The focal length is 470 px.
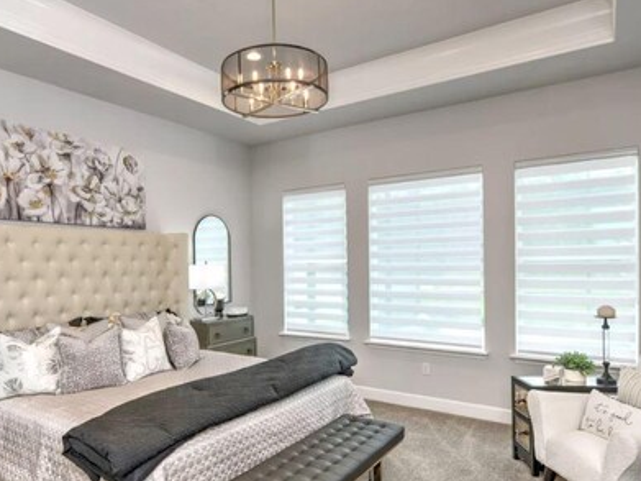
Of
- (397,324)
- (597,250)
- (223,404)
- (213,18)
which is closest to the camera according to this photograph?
(223,404)

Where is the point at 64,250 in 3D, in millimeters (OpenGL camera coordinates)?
(-2026, -78, -3489)

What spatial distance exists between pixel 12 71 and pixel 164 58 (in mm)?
1161

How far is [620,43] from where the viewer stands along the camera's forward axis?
3508mm

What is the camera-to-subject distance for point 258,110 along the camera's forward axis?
2.80m

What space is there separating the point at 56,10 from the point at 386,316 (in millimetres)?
3901

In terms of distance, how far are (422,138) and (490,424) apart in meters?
2.72

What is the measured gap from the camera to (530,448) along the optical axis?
11.0ft

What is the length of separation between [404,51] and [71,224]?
315 centimetres

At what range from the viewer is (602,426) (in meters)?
2.86

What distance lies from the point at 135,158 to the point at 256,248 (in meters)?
1.98

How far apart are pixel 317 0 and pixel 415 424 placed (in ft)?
11.5

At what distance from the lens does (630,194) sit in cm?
400

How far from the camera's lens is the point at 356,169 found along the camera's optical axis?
5111 millimetres

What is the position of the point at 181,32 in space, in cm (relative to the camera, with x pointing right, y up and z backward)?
(-107, 158, -351)

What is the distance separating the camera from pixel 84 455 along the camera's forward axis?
6.26 ft

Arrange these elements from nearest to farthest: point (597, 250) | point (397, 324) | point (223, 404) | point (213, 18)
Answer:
point (223, 404) → point (213, 18) → point (597, 250) → point (397, 324)

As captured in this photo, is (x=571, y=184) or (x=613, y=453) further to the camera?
(x=571, y=184)

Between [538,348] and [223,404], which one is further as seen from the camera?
[538,348]

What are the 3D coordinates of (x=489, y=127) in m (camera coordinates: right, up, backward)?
(1.49, 1.01, -4.48)

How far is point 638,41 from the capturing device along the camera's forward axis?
3.49 m

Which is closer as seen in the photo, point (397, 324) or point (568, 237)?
point (568, 237)

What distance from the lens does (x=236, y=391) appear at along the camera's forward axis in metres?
2.55
